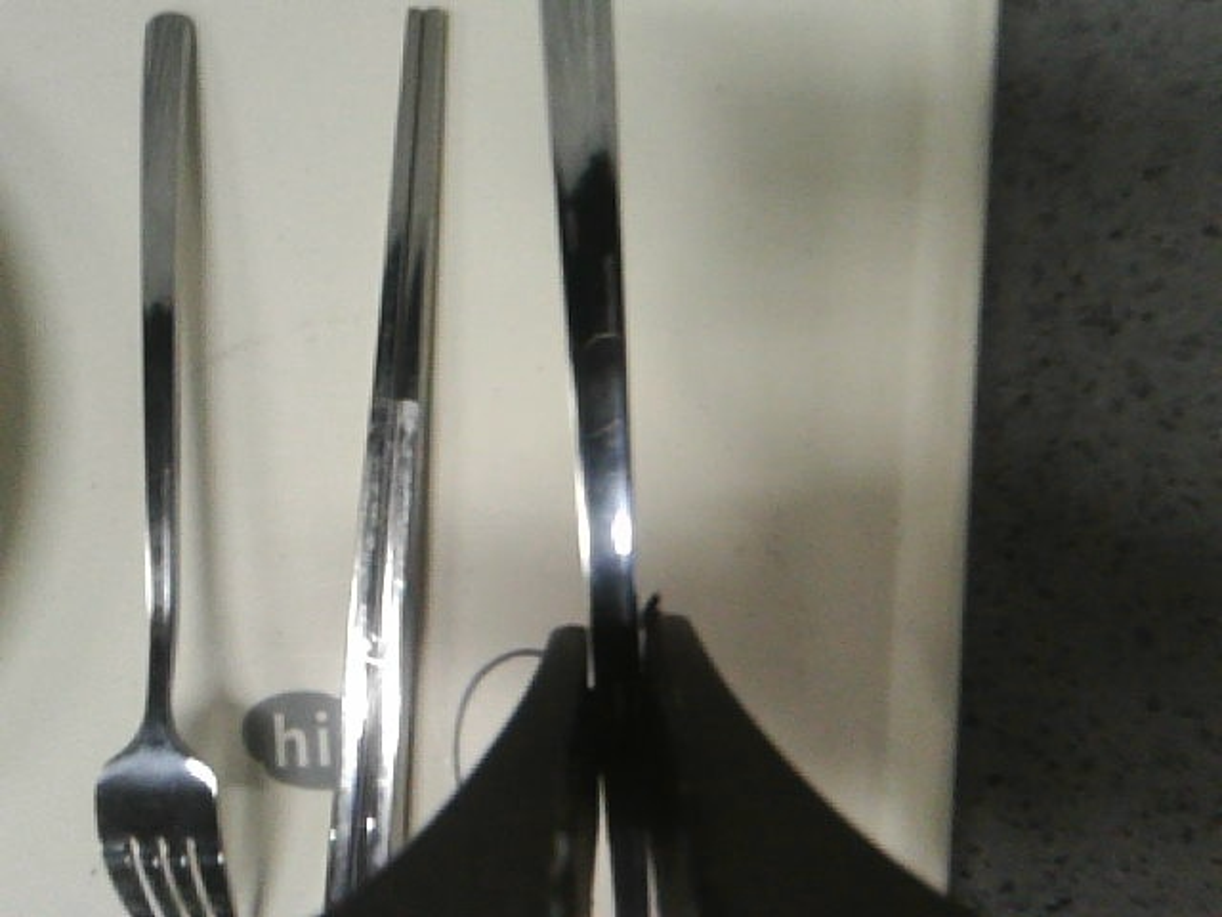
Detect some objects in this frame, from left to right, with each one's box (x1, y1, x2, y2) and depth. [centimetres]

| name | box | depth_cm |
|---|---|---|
| white tray | [0, 0, 997, 917] | 17.2 |
| silver fork | [95, 15, 233, 917] | 17.1 |

